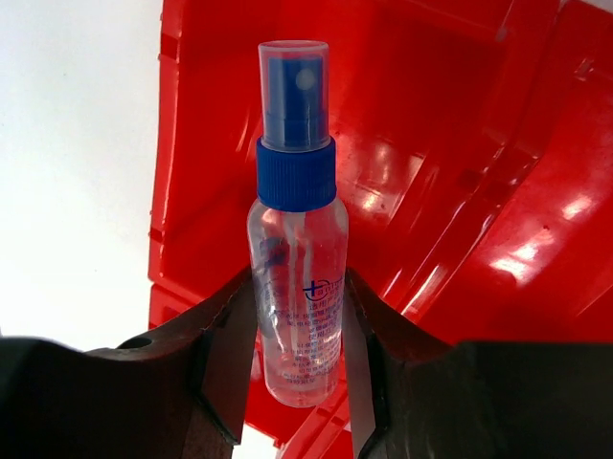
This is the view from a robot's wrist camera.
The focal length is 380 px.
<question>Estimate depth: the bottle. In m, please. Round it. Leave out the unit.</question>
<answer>0.11</answer>
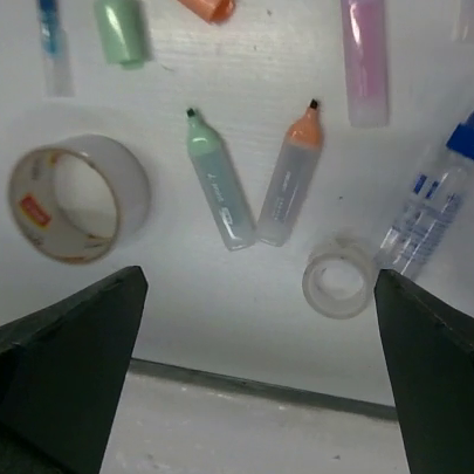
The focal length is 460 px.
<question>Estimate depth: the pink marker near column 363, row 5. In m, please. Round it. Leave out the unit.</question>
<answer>0.27</answer>
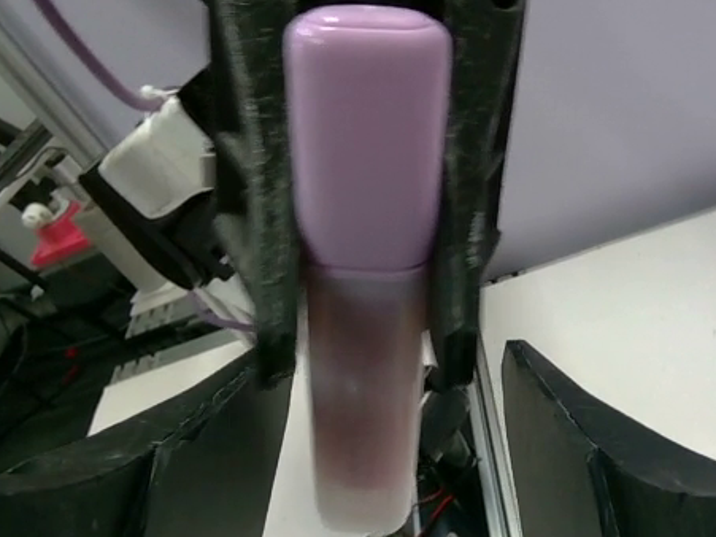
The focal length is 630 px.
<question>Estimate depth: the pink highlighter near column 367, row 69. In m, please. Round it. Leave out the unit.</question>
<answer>0.09</answer>
